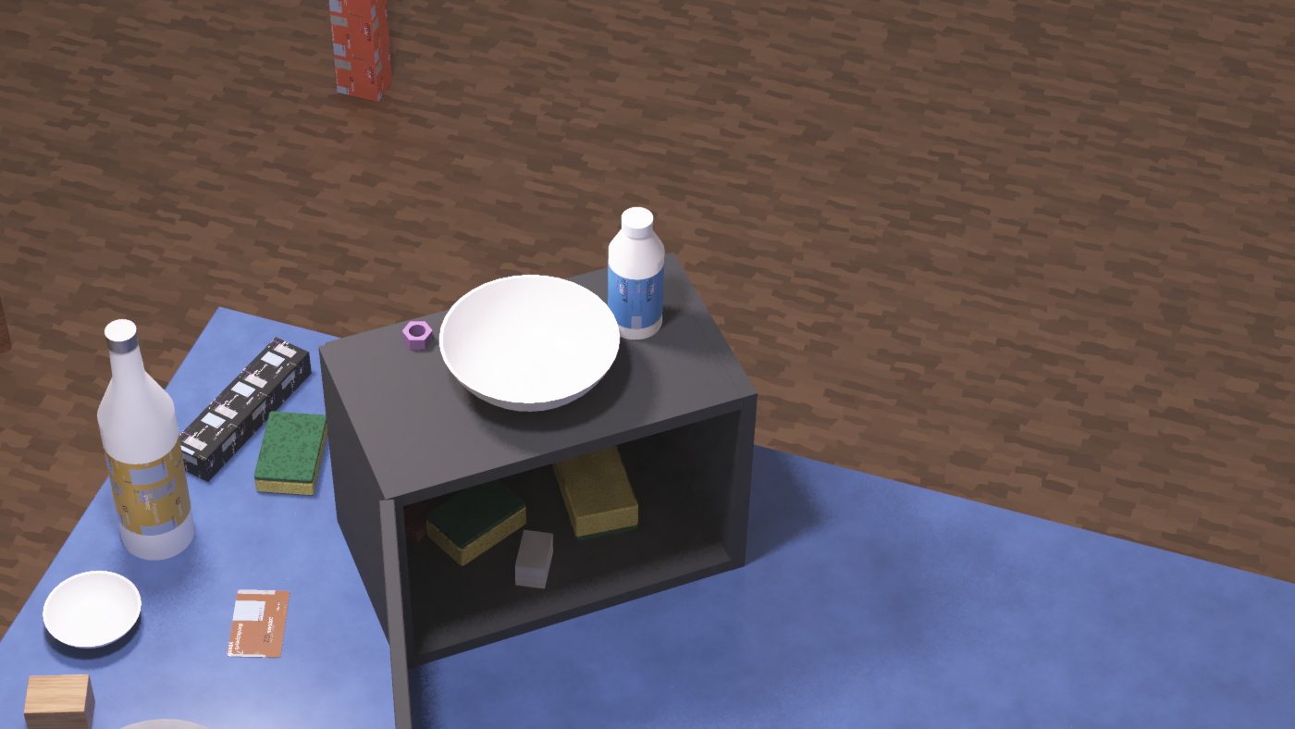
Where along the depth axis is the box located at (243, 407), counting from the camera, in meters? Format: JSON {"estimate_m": 2.7}
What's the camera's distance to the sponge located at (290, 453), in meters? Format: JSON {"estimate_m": 2.7}
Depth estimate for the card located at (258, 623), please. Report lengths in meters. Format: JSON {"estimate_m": 2.5}
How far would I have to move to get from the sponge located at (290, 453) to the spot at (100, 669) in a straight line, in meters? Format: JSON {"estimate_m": 0.3}
